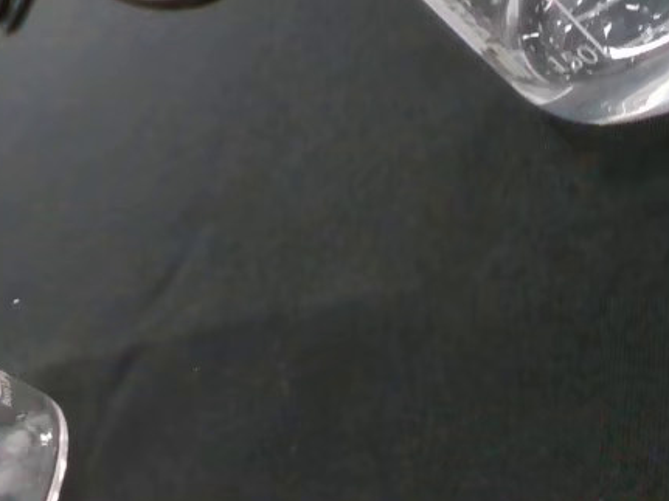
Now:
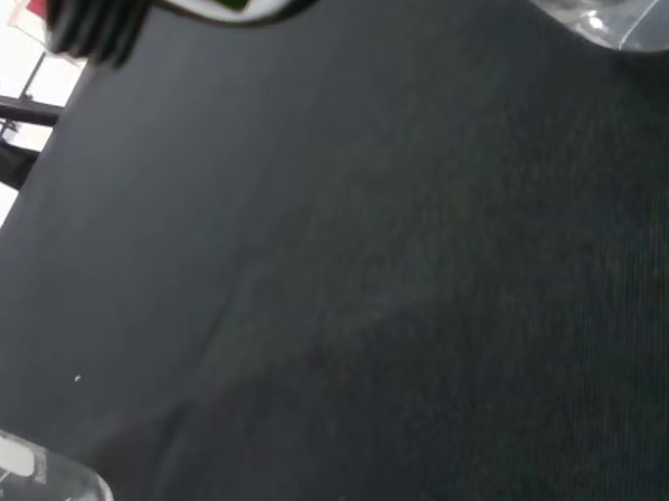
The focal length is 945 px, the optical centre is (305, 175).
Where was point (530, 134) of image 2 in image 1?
[473, 165]
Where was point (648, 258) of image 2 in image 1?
[561, 294]
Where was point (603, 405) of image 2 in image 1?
[515, 404]
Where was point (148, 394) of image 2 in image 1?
[97, 329]
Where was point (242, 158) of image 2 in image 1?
[195, 119]
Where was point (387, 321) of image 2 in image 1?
[337, 304]
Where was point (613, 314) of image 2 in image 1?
[530, 334]
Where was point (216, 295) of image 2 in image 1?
[168, 248]
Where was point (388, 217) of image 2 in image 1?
[342, 211]
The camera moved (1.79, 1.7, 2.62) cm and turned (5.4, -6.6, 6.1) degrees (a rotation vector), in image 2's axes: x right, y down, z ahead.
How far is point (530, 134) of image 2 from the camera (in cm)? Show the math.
Same point in image 1: (473, 165)
Lens distortion: small
With the camera's turn undone = (473, 165) rotated by (-5.4, 6.6, -6.1) degrees = (591, 231)
Shift in y = 231 − 134 = 97 px
Pixels from centre = 231 − 175 = 56 px
Depth = (focal length × move down − pixels from centre × move ahead) / shift = (945 × 1.7 − 56 × 2.62) / 97 = (1606.5 − 146.72) / 97 = 1459.78 / 97 = 15.0 cm
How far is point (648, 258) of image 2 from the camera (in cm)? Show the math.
Same point in image 1: (561, 294)
Lens distortion: small
With the camera's turn undone = (561, 294) rotated by (-5.4, 6.6, -6.1) degrees = (704, 357)
Shift in y = 357 − 258 = 99 px
Pixels from centre = 357 − 175 = 182 px
Depth = (focal length × move down − pixels from centre × move ahead) / shift = (945 × 1.7 − 182 × 2.62) / 99 = (1606.5 − 476.84) / 99 = 1129.66 / 99 = 11.4 cm
